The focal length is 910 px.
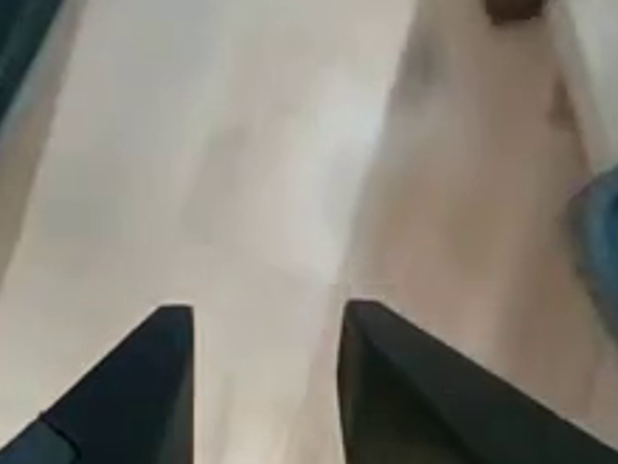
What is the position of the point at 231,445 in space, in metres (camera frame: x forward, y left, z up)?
(0.253, 0.022, -0.059)

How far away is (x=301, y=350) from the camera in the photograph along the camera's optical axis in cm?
25.6

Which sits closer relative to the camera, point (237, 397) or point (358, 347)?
point (358, 347)

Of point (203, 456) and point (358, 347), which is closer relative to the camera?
point (358, 347)

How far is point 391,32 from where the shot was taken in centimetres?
26.0

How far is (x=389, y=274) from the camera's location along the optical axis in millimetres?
260

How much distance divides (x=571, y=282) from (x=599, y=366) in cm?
2.5

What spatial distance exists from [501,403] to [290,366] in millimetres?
178

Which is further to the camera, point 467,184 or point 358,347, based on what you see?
point 467,184

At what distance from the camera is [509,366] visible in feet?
0.873

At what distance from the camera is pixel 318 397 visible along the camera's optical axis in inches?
10.13

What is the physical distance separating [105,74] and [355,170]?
0.075 meters

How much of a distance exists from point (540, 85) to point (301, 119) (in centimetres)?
6.9

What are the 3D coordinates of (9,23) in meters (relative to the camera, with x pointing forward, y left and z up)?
(0.239, 0.082, 0.057)

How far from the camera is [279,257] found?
0.255m

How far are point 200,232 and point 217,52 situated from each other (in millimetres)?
50

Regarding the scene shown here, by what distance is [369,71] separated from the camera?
10.18 inches

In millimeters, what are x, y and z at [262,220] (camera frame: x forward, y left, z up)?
(254, 14, 3)

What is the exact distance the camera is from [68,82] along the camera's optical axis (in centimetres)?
24.5

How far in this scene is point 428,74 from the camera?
10.29 inches
